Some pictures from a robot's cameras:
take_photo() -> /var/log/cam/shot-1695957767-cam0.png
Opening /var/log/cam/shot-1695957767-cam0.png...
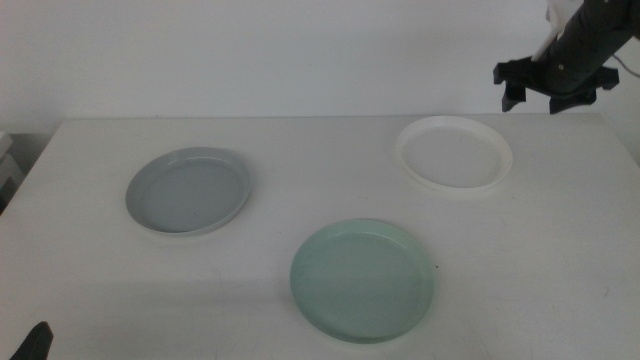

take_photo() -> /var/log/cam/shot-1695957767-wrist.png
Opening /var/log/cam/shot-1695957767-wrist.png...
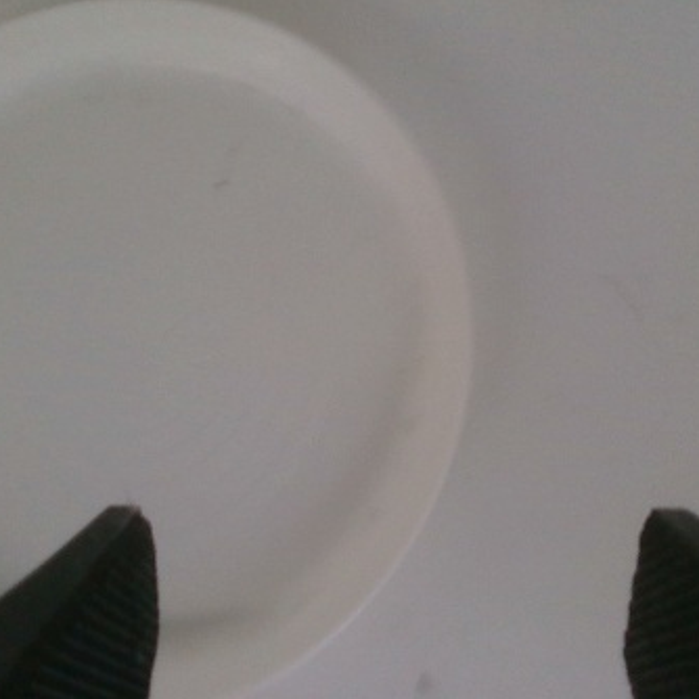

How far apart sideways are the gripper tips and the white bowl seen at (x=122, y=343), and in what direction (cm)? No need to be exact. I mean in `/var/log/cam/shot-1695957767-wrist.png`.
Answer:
Left: 7 centimetres.
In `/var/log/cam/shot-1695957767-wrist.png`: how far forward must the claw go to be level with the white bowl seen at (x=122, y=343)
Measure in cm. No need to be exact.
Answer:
14 centimetres.
